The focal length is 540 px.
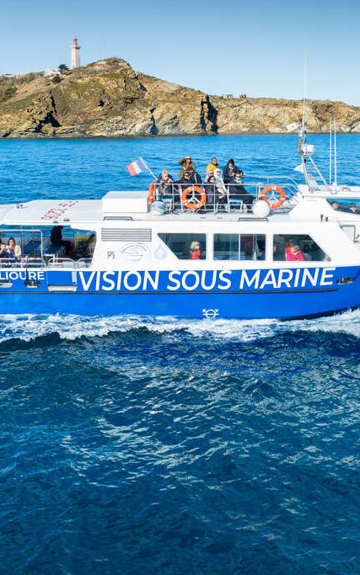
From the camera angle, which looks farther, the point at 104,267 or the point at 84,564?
the point at 104,267

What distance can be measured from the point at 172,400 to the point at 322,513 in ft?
15.1

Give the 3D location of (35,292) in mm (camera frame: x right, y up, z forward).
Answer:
(-4575, -145, 17305)

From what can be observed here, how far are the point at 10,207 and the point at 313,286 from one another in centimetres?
1077

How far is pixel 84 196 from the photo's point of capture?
41.5m

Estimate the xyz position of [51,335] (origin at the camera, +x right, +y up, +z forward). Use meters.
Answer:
(-3.90, -1.45, 16.69)

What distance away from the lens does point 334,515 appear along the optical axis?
9.62 metres

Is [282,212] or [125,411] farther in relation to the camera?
[282,212]

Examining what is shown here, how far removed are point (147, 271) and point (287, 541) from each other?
9.47 m

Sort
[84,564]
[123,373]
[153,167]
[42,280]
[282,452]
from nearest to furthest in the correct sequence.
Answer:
1. [84,564]
2. [282,452]
3. [123,373]
4. [42,280]
5. [153,167]

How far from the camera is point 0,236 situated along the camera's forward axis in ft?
63.2

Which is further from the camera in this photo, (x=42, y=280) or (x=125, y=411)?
(x=42, y=280)

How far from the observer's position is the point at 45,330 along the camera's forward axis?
55.5 ft

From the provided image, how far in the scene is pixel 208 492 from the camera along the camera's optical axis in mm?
10249

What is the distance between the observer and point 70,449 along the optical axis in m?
11.4

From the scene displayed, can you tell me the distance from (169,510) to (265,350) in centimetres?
687

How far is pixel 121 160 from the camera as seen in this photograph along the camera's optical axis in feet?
238

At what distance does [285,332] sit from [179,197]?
6.12 metres

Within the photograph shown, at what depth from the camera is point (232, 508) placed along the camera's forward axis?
988cm

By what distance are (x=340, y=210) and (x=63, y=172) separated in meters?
44.4

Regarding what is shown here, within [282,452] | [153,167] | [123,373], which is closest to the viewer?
[282,452]

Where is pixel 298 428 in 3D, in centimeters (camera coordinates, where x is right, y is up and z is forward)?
(263, -314, 1207)

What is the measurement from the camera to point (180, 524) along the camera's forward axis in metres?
9.51
